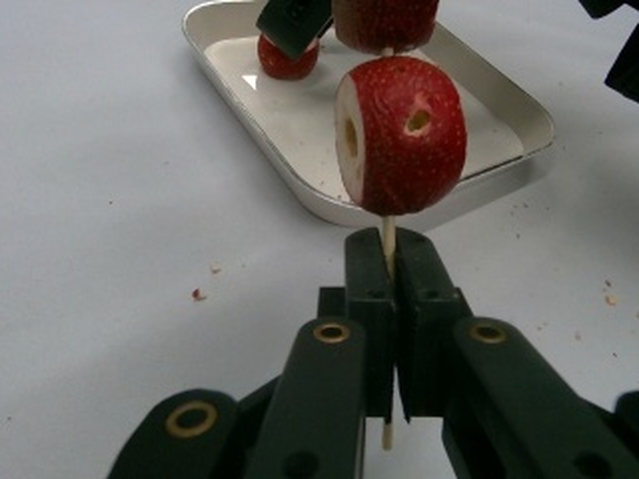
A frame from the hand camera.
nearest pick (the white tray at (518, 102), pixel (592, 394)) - Pixel (592, 394)
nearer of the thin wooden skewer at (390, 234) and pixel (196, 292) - The thin wooden skewer at (390, 234)
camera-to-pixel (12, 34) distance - 0.202 meters
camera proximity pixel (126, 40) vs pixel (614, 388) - Pixel (614, 388)
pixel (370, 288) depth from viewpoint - 0.079 meters
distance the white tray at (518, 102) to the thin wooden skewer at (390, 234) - 0.180 meters
